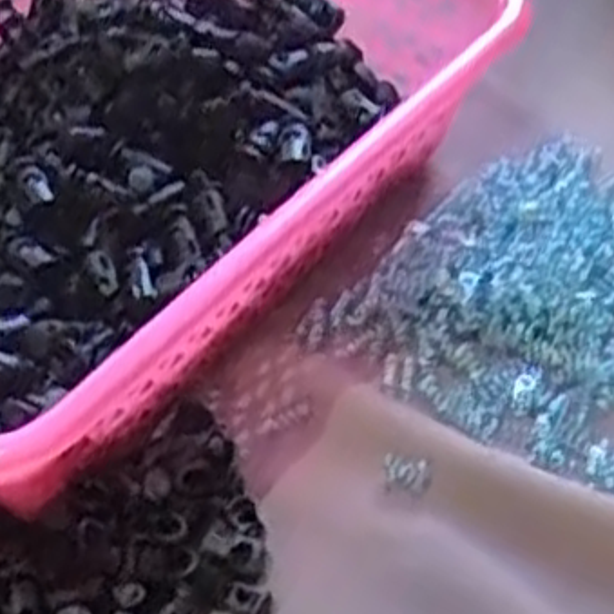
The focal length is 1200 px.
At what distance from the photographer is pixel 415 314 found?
1.502ft

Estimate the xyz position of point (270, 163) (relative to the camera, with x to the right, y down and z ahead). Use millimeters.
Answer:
(-14, -55, 465)

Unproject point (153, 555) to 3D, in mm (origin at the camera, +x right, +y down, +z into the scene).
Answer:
(-49, 79, 380)

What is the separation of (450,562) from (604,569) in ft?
0.17

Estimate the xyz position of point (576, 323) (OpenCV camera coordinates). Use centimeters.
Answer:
(10.2, 0.6, 45.0)

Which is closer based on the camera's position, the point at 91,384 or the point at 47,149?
the point at 91,384

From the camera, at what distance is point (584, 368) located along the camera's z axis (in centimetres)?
44.0

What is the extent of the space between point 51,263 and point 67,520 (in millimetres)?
107

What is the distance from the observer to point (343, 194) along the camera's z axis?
0.45 meters

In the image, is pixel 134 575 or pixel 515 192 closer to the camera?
pixel 134 575

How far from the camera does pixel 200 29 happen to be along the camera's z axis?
0.52 m

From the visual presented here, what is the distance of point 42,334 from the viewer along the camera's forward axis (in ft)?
1.36

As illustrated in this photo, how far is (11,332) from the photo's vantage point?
1.361ft

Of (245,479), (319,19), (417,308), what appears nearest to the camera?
(245,479)

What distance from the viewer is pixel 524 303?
45.3cm

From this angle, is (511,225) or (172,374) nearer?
(172,374)

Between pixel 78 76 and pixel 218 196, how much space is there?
0.09 m

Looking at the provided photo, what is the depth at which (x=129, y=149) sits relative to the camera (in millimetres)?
485

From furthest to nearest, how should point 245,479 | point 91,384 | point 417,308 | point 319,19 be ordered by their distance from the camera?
1. point 319,19
2. point 417,308
3. point 245,479
4. point 91,384

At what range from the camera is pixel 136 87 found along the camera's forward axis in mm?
493

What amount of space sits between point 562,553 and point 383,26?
0.832 ft

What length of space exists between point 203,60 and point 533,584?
0.25 meters

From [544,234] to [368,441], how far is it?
12.1 cm
